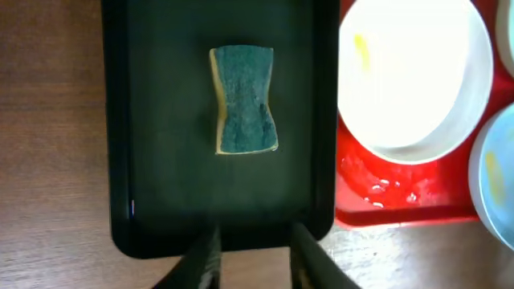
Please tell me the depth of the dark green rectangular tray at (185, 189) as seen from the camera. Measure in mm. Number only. 245
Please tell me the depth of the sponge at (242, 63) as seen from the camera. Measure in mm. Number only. 217
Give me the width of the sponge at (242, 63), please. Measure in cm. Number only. 4.3
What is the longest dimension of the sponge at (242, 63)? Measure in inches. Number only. 3.6
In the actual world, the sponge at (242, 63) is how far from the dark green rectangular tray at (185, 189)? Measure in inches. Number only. 5.0
